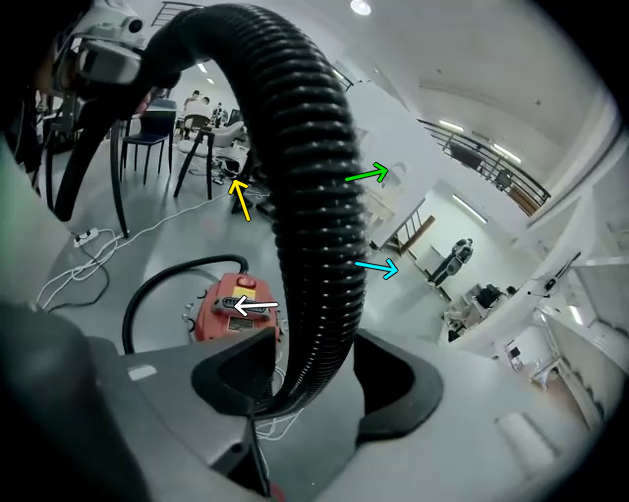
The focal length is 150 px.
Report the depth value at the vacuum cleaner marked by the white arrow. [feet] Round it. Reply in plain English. I'd estimate 1 ft.
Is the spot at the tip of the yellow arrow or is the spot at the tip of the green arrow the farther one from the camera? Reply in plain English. The spot at the tip of the green arrow sits farther back.
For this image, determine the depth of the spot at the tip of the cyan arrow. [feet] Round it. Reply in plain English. The camera is 8 ft from the spot at the tip of the cyan arrow.
